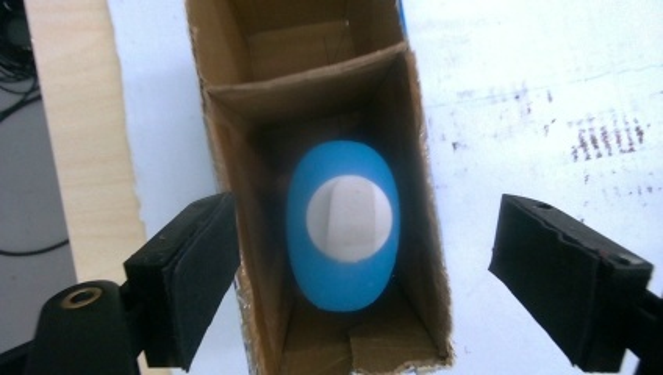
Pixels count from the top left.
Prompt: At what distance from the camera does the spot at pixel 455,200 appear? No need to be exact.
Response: 33 centimetres.

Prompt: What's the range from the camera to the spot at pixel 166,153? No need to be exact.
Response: 34 centimetres.

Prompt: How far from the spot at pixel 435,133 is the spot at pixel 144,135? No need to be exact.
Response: 29 centimetres.

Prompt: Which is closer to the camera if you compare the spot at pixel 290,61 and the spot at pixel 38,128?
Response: The spot at pixel 290,61.

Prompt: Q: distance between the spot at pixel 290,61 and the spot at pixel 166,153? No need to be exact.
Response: 15 centimetres.

